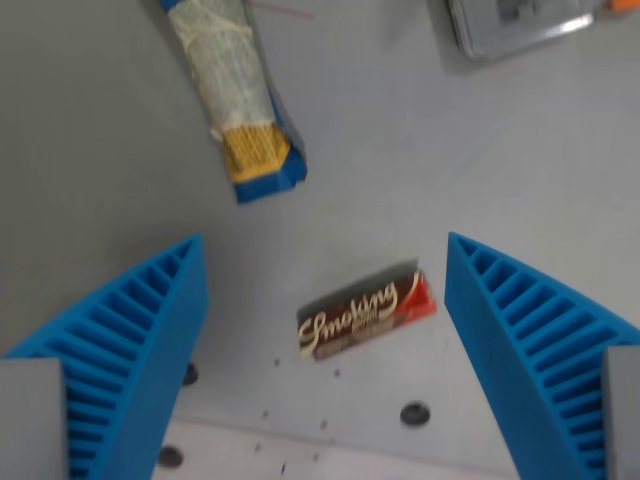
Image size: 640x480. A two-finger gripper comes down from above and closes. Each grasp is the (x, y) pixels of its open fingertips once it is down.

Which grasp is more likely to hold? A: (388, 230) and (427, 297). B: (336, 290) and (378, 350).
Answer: B

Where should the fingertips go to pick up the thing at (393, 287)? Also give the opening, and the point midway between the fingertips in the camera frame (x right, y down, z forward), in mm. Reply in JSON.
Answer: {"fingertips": [[349, 283], [384, 350]], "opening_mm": 47, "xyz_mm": [24, 40, 336]}

